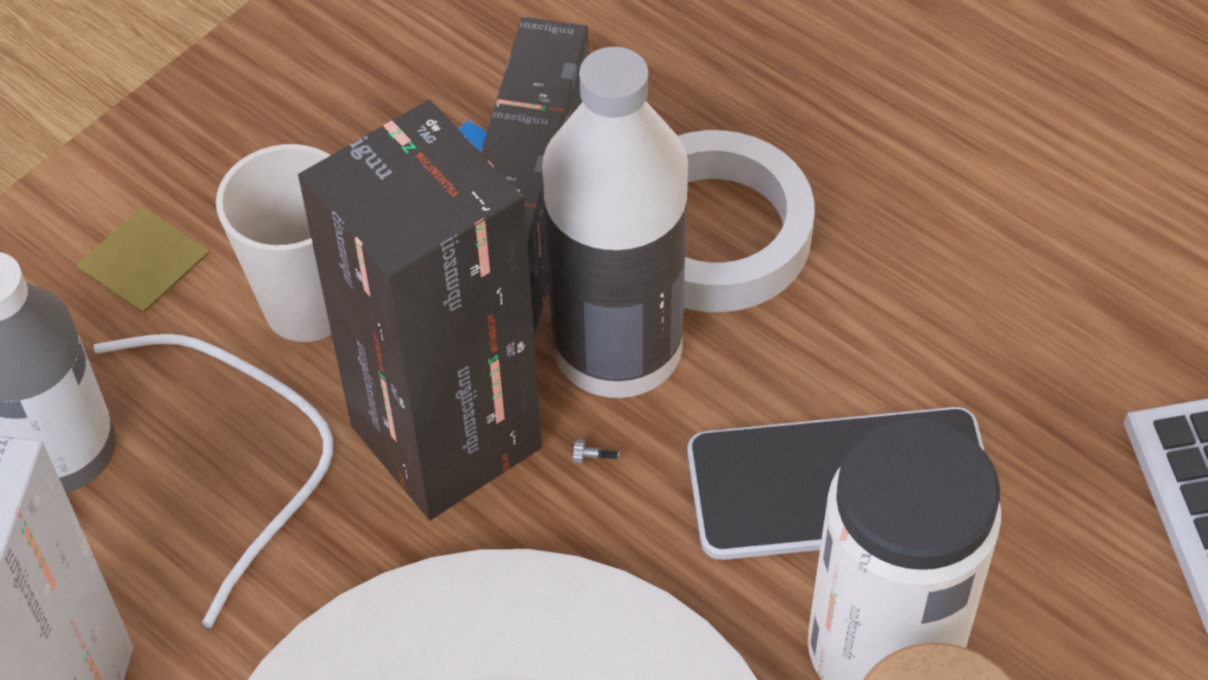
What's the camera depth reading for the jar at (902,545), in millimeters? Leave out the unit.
839

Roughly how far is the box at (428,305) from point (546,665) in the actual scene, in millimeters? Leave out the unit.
192

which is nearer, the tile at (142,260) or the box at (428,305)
box

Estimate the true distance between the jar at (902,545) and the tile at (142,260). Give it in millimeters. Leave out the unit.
476

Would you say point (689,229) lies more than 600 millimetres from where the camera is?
Yes.

